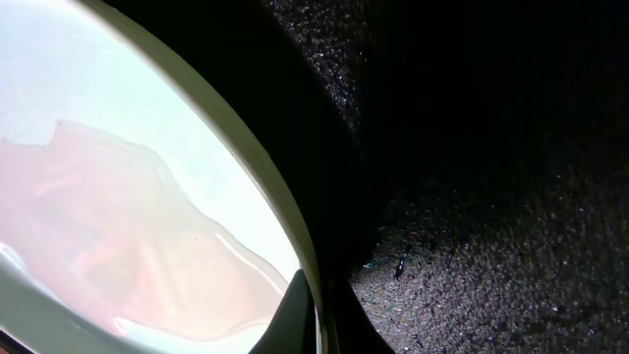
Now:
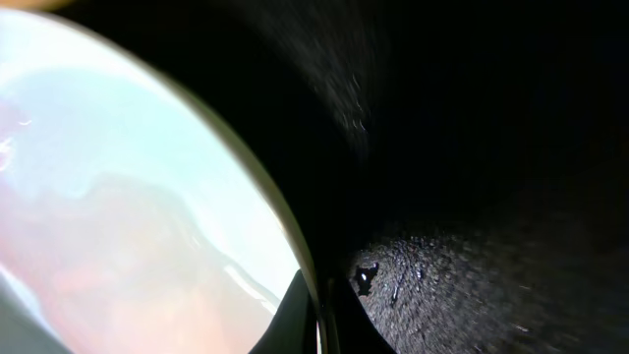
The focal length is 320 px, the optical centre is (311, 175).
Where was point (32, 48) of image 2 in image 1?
out of view
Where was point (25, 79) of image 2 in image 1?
out of view
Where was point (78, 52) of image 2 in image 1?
out of view
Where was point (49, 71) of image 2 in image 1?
out of view
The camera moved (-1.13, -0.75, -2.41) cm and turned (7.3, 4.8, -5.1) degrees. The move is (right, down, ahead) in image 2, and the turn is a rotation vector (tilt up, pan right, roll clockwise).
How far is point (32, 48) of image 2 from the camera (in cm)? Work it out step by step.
Match in image 1: out of view, so can't triangulate
Depth by eye ~ 10.2 cm
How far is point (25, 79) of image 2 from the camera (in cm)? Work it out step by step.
Match in image 1: out of view, so can't triangulate
Depth by eye ~ 10.6 cm
